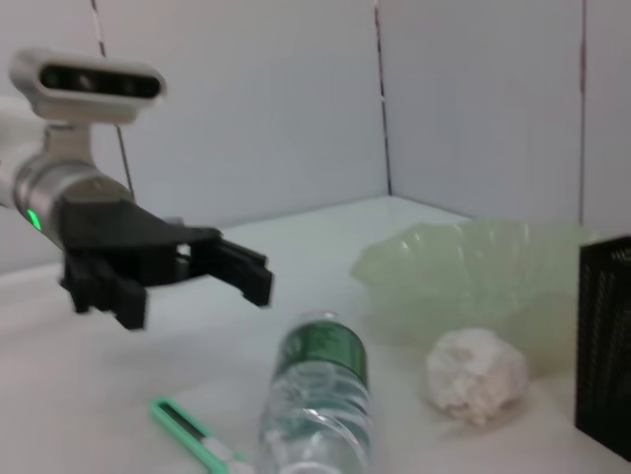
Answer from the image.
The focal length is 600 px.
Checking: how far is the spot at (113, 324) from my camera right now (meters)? Roughly 0.570 meters from the viewpoint.
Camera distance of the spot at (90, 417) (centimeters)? 41.3 centimeters, roughly.
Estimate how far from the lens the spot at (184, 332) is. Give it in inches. Its depth is about 21.1 inches.
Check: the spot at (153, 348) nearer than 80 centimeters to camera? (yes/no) Yes.
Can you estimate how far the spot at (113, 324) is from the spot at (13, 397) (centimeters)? Estimated: 12.9 centimeters.
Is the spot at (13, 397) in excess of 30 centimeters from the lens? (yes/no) Yes.
